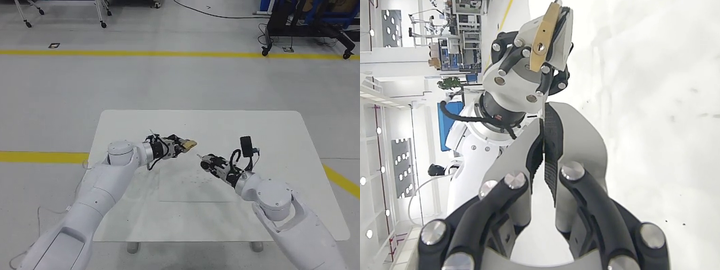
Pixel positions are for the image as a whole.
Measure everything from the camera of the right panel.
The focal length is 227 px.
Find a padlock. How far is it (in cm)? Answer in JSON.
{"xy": [544, 32], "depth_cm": 18.1}
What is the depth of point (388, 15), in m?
5.379
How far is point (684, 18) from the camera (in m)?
0.218
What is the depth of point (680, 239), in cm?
25.3
